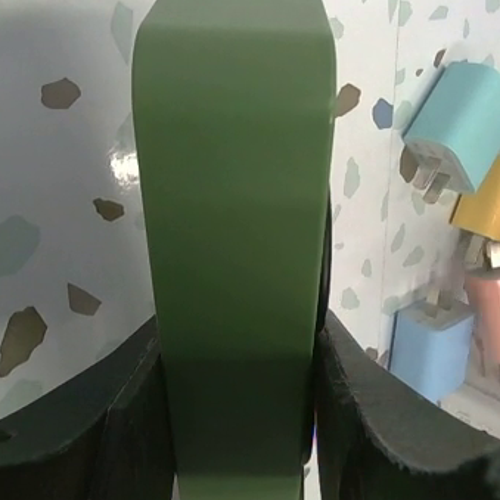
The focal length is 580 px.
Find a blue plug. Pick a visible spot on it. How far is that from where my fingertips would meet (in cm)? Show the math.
Where the fingertips would meet: pixel (247, 318), depth ≈ 14.8 cm
Blue plug: pixel (432, 335), depth ≈ 27.5 cm
Forward = object depth − fingertip depth = 27.5 − 14.8 = 12.7 cm
Right of the fingertips ≈ 8.2 cm
Down from the fingertips ≈ 3.0 cm
Straight-line distance = √(forward² + right² + down²) = √(12.7² + 8.2² + 3.0²) = 15.4 cm
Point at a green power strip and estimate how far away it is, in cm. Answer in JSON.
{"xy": [235, 62], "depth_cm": 7.6}
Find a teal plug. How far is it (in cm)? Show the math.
Pixel: (457, 133)
Opposite edges: (423, 188), (496, 72)
Size in pixels = √((496 − 423)² + (188 − 72)²) = 137 px
Physical size ≈ 6.1 cm
Distance from the camera = focal length × physical size ÷ size in pixels = 580 × 6.1 ÷ 137 = 25.8 cm
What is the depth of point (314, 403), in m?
0.120
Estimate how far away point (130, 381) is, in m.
0.094
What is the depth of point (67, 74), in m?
0.147
